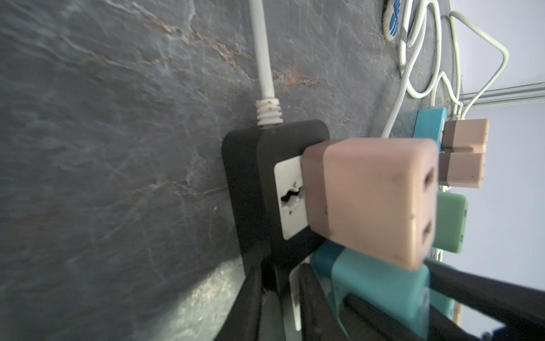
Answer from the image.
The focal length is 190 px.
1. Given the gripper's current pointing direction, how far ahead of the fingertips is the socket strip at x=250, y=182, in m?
0.010 m
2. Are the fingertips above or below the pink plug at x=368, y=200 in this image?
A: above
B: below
B
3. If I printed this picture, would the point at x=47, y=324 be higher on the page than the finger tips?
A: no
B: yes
A
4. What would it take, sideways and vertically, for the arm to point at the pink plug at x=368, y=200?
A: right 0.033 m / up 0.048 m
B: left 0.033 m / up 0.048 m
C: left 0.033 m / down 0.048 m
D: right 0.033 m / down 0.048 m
A
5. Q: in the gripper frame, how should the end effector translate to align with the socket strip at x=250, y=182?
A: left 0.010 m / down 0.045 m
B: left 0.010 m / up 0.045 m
B
